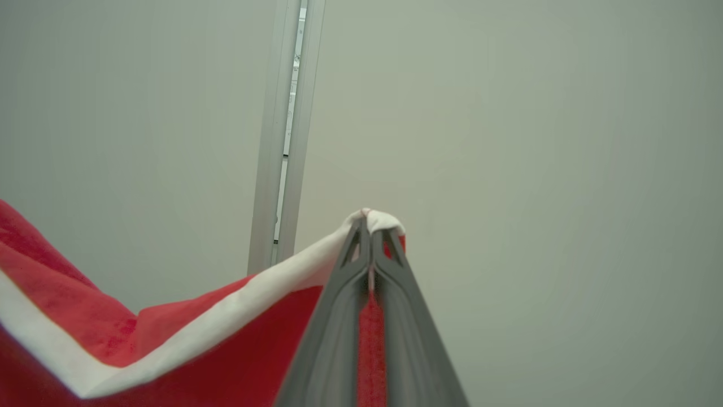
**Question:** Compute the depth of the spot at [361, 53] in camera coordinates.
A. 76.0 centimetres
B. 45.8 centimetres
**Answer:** B

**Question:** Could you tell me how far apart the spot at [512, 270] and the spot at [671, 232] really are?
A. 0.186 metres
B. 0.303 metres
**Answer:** B

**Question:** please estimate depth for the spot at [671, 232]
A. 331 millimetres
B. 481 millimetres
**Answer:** B

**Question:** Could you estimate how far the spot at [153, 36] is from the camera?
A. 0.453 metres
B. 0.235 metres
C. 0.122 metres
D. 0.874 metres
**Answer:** A

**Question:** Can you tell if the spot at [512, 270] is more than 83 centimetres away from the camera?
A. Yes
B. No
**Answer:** B

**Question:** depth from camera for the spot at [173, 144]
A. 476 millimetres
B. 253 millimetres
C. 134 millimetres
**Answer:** A

